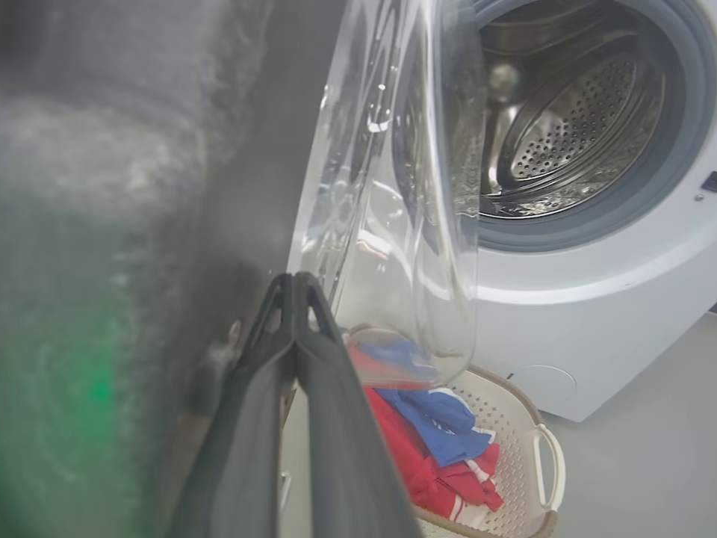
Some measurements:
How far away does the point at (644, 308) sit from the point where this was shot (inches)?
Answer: 21.5 inches
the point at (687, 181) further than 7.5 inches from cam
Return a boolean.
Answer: true
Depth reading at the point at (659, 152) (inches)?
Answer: 18.1 inches
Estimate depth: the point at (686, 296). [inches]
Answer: 20.6 inches
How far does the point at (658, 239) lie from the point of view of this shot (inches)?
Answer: 19.9 inches
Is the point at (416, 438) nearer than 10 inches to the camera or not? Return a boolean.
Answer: false
